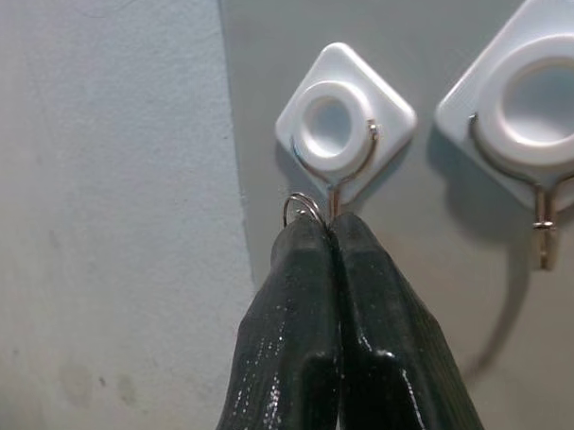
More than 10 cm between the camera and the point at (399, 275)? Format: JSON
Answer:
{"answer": false}
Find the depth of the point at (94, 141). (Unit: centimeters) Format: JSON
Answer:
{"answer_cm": 25.8}
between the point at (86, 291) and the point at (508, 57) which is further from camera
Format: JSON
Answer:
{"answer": "point at (86, 291)"}
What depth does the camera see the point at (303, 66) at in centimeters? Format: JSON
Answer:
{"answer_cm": 13.7}
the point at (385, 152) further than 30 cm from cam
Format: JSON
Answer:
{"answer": false}
